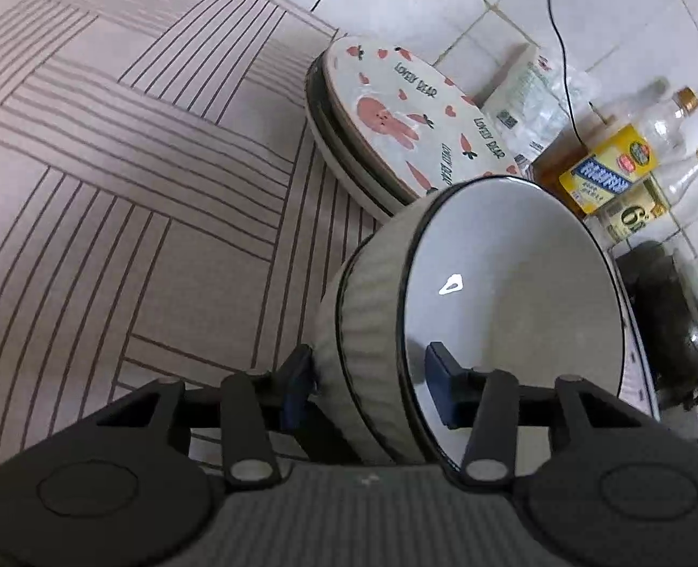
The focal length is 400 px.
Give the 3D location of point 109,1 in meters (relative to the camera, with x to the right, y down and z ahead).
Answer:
(-0.187, -0.210, 0.209)

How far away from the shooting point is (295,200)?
231mm

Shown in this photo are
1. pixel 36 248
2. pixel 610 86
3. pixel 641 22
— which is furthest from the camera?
pixel 610 86

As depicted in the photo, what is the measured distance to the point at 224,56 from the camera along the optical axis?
25.2cm

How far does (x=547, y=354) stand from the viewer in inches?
6.58

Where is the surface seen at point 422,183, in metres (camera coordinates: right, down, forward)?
(0.050, -0.069, 0.270)

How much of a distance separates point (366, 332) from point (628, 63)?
50.2cm

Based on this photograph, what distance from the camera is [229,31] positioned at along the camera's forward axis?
268 millimetres

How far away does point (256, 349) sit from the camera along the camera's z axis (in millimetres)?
178

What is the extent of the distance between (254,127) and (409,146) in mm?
115

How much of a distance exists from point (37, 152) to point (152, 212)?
0.239ft

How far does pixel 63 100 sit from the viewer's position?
0.17 meters

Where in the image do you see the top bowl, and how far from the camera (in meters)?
(512,295), 0.179 meters

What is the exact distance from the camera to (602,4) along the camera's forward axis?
29.7 centimetres

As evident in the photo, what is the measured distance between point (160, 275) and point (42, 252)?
5.7 cm

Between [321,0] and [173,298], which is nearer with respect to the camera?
[173,298]

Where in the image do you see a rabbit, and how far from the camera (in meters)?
[389, 117], 0.287 meters

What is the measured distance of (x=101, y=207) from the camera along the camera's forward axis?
0.16 metres

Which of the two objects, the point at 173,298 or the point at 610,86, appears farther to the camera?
the point at 610,86
